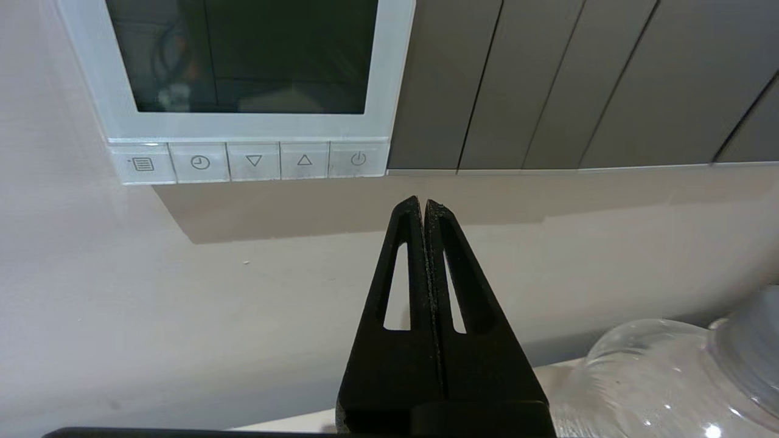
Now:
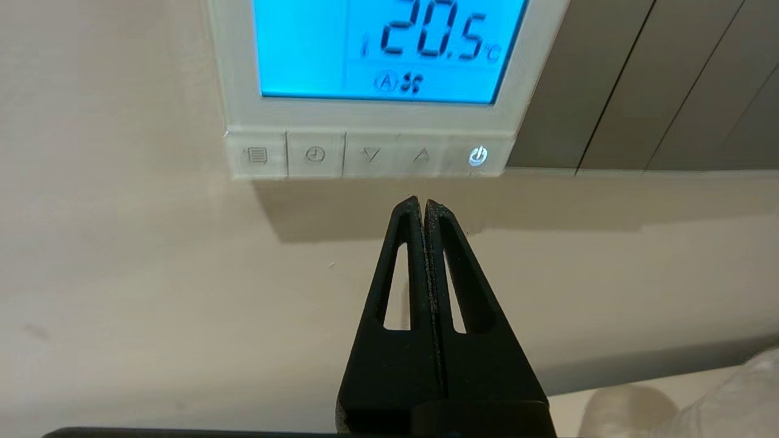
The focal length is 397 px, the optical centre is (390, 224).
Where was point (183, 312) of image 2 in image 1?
[101, 313]
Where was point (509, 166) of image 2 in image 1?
[390, 168]
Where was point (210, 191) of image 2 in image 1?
[112, 197]
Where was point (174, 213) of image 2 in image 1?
[78, 218]
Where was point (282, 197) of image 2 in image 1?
[185, 200]
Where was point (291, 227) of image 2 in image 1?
[199, 229]
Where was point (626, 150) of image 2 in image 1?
[500, 152]
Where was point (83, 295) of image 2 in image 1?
out of view
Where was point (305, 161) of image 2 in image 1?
[191, 168]
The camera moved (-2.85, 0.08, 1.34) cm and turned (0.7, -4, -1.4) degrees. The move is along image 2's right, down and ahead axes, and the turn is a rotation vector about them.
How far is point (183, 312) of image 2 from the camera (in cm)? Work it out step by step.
Match in image 1: (101, 313)
Lens distortion: small
With the camera's turn undone = (101, 313) rotated by (-0.7, 4, 1.4) degrees = (139, 307)
Parallax in x = 139 − 183 = -44 px
Pixels from centre = 139 − 390 = -251 px
Depth = (focal length × move right − pixels from centre × move ahead) ÷ parallax = (397 × (-2.85) − (-251) × 1.34) ÷ (-44) = (-1131.45 − (-336.34)) ÷ (-44) = -795.11 ÷ (-44) = 18.1 cm
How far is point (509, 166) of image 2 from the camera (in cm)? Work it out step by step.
Match in image 1: (390, 168)
Lens distortion: small
With the camera's turn undone = (390, 168) rotated by (-0.7, 4, 1.4) degrees = (419, 173)
Parallax in x = 419 − 509 = -90 px
Pixels from centre = 419 − 390 = 29 px
Depth = (focal length × move right − pixels from centre × move ahead) ÷ parallax = (397 × (-2.85) − 29 × 1.34) ÷ (-90) = (-1131.45 − 38.86) ÷ (-90) = -1170.31 ÷ (-90) = 13.0 cm
